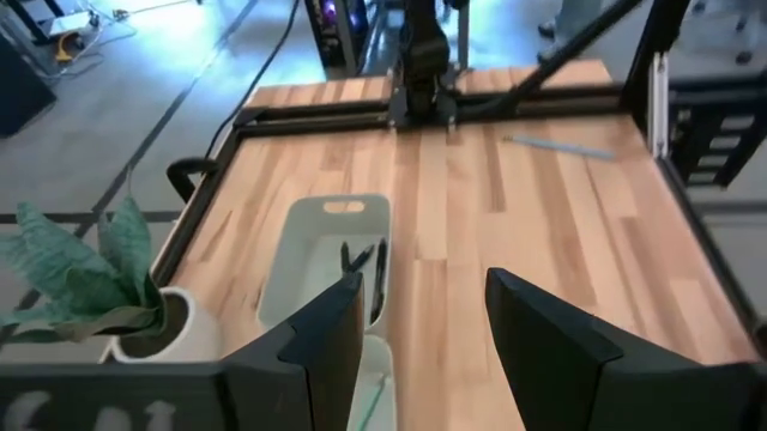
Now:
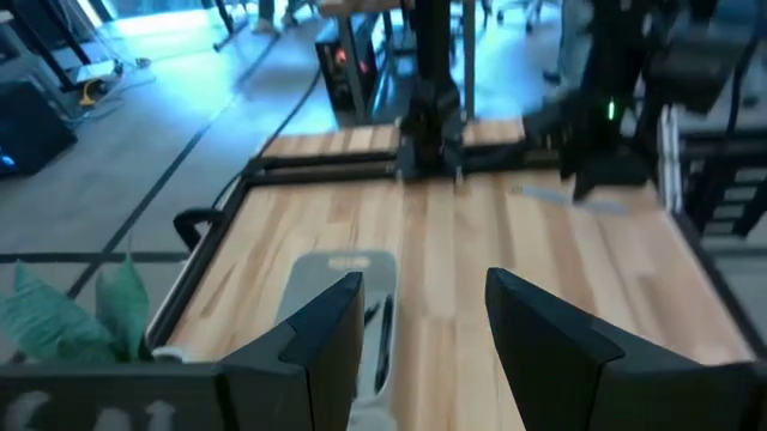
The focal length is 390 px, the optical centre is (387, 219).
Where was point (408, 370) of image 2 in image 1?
[401, 306]
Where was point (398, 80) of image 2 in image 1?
[389, 33]
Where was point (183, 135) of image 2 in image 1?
[170, 92]
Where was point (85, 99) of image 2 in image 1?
[61, 54]
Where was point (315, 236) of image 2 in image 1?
[310, 183]
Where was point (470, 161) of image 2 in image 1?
[462, 110]
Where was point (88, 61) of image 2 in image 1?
[61, 13]
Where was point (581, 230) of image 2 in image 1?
[570, 176]
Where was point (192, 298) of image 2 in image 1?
[190, 245]
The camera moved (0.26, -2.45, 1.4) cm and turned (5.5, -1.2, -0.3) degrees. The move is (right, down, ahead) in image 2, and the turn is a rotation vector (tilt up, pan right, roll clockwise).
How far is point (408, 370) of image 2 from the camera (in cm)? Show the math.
Same point in image 1: (401, 306)
Lens distortion: small
With the camera's turn undone = (401, 306) rotated by (-5.5, 1.2, 0.3) degrees = (409, 346)
Disparity in y = 346 - 370 = -24 px
Pixels from centre = 346 - 219 = 127 px
Depth = (focal length * move down - pixels from centre * move ahead) / disparity = (390 * (-2.45) - 127 * 1.4) / (-24) = (-955.5 - 177.8) / (-24) = -1133.3 / (-24) = 47.2 cm
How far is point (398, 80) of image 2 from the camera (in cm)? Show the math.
Same point in image 1: (389, 33)
Lens distortion: small
With the camera's turn undone = (389, 33) rotated by (-5.5, 1.2, 0.3) degrees = (398, 77)
Disparity in y = 77 - 80 = -3 px, too small to triangulate
Estimated depth: about 267.4 cm
